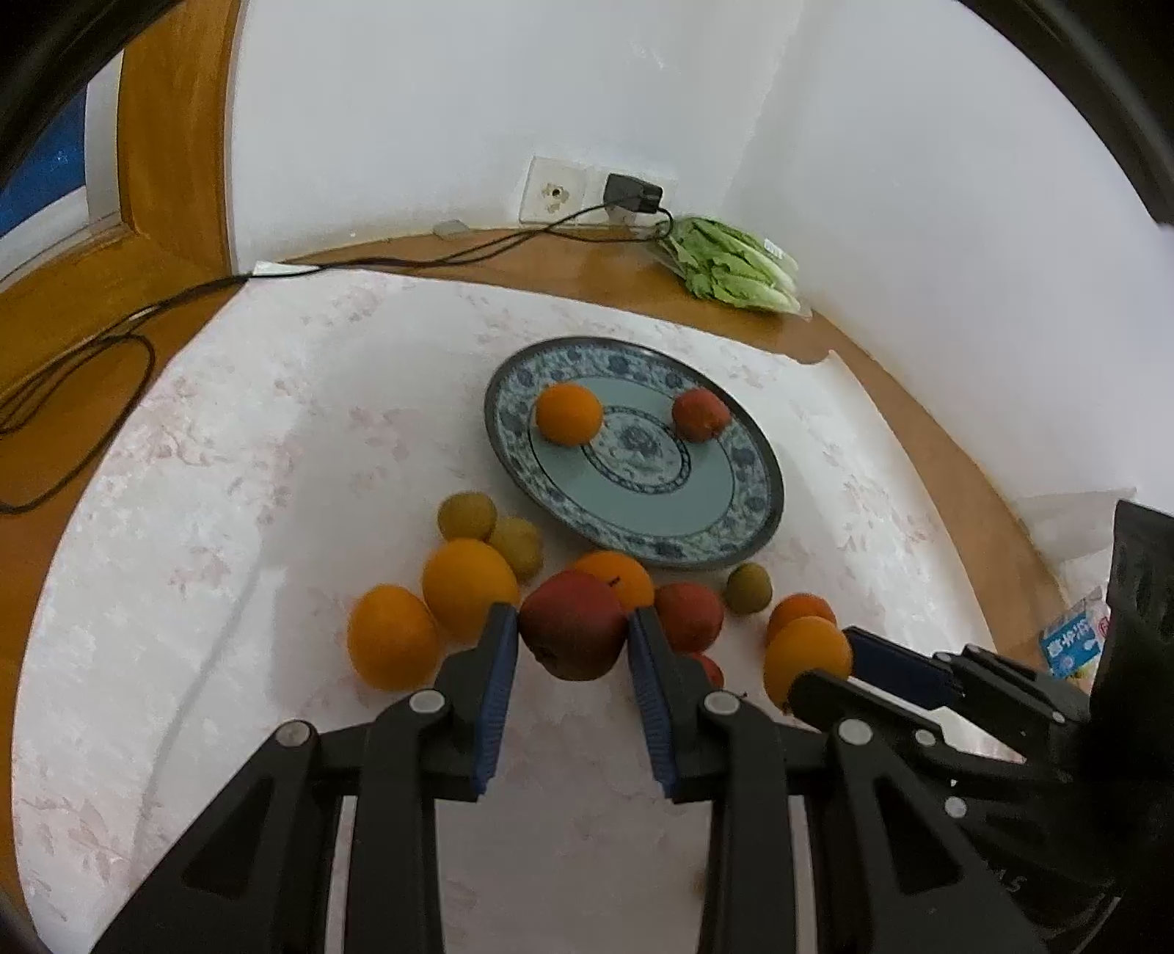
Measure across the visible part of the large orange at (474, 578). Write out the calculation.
True size ≈ 3.2 cm
Edges: (434, 615), (501, 555)
Size in pixels = √((501 - 434)² + (615 - 555)²) = 90 px
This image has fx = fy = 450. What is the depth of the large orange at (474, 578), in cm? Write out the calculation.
Distance from the camera = focal length × true size / size in pixels = 450 × 3.2 / 90 = 16.0 cm
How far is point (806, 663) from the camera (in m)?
0.129
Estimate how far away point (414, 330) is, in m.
0.282
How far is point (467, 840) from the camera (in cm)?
11.6
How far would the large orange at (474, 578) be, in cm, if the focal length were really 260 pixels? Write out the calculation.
Distance from the camera = focal length × true size / size in pixels = 260 × 3.2 / 90 = 9.2 cm
